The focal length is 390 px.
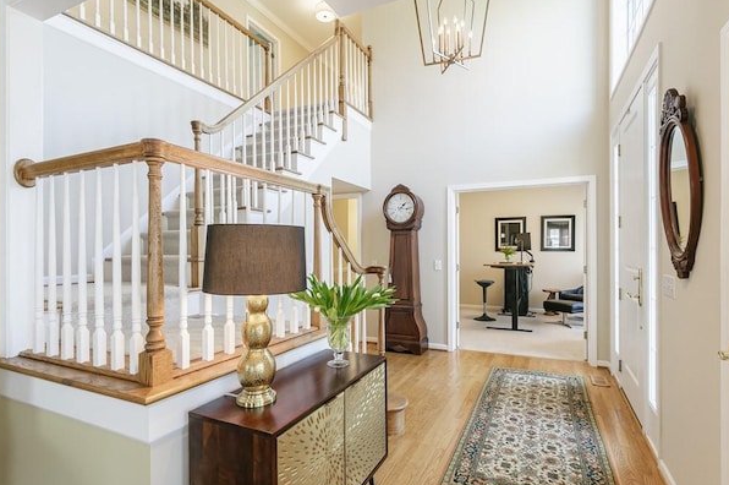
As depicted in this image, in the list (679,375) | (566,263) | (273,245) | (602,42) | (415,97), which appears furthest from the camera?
(566,263)

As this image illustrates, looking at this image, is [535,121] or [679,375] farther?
[535,121]

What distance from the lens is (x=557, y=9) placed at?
433 cm

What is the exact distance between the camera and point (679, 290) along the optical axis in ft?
6.24

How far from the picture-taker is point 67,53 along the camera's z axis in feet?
10.1

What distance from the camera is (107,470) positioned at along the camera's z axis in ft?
4.88

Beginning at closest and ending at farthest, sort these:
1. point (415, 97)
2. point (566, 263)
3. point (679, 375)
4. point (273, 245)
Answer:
point (273, 245), point (679, 375), point (415, 97), point (566, 263)

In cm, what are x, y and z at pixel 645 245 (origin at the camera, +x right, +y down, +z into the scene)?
(186, 2, 252)

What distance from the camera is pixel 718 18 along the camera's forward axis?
4.93 ft

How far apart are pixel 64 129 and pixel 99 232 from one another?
6.81 feet

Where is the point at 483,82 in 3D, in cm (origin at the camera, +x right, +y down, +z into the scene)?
(144, -192, 468)

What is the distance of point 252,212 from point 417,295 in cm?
247

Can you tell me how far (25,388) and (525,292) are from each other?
6.86m

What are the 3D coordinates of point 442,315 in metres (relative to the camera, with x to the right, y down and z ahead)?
(0.99, 0.92, 4.88)

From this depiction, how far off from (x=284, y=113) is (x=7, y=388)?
3927 mm

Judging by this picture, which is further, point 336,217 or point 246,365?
point 336,217

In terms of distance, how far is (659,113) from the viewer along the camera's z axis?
2196 mm

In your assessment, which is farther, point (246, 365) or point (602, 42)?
point (602, 42)

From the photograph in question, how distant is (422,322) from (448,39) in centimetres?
312

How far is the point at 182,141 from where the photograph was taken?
3980 millimetres

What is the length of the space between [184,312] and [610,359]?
4.15m

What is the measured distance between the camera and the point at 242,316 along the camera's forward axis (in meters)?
2.94

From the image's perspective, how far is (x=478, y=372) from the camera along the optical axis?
395 centimetres
